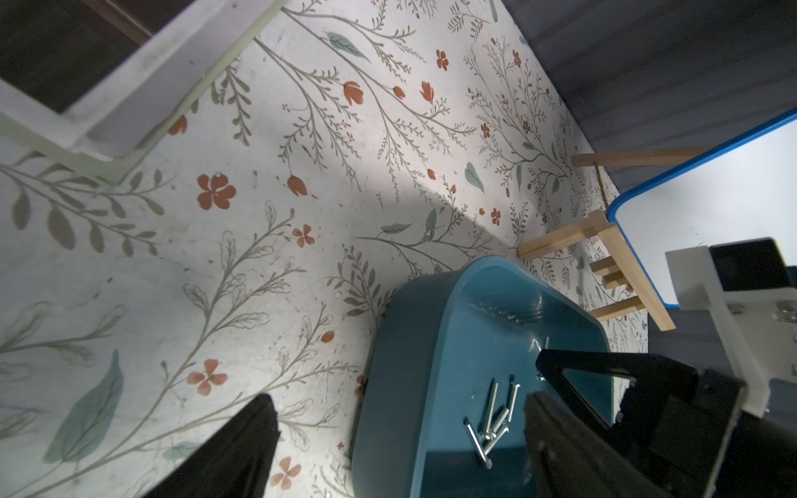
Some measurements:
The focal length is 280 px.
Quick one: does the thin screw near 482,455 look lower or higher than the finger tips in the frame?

Lower.

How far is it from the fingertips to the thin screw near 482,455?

174 mm.

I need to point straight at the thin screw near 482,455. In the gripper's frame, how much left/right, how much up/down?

Right 67 mm, then down 146 mm.

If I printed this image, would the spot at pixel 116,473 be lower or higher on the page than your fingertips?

Lower.

